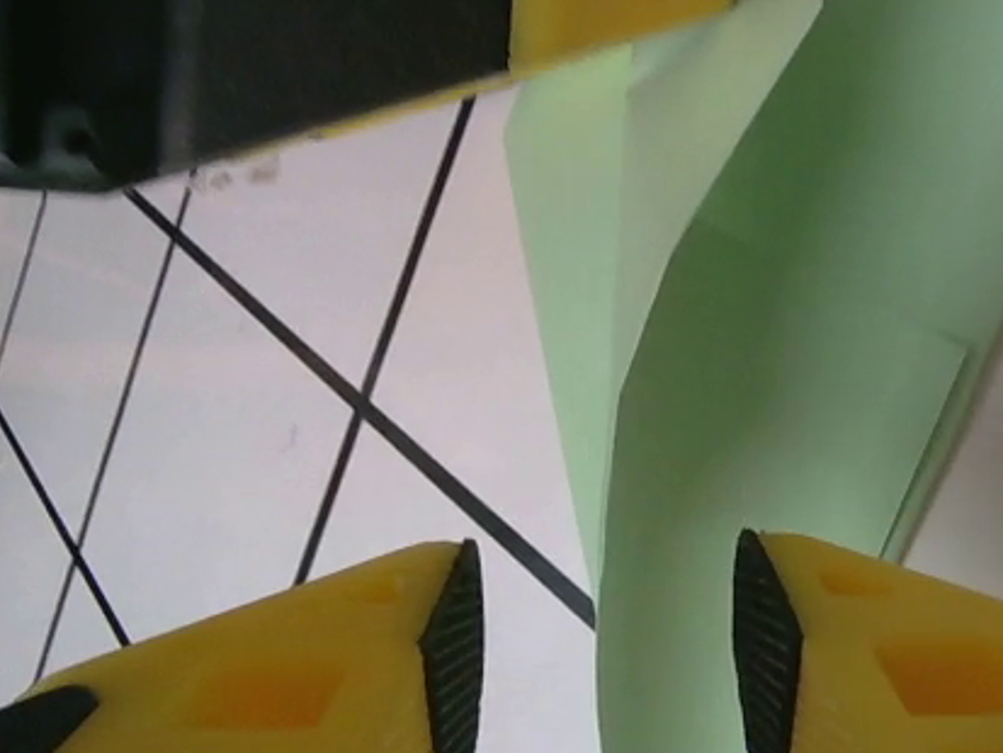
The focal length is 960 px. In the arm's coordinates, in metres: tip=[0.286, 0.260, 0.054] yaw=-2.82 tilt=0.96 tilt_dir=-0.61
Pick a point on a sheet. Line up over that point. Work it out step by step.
Sheet: pixel (955, 8)
Going straight down, the gripper lands at: (830, 559)
Error right in the image ~ 0.026 m
Error up in the image ~ 0.069 m
Image right, in the arm's axes = (cos(yaw), sin(yaw)) = (cos(-2.82), sin(-2.82)) = (-0.949, -0.316)
Image up, in the arm's axes = (-sin(yaw), cos(yaw)) = (0.316, -0.949)
Move = error right * image right + error up * image up = 0.026 * (-0.949, -0.316) + 0.069 * (0.316, -0.949) = (-0.003, -0.074) m
New position = tip + move = (0.286, 0.260) + (-0.003, -0.074) = (0.283, 0.186) m
Distance to move = sqrt((-0.003)**2 + (-0.074)**2) = 0.074 m
Lined up before moving (within 0.02 m)? 0.074 >= 0.02, so no
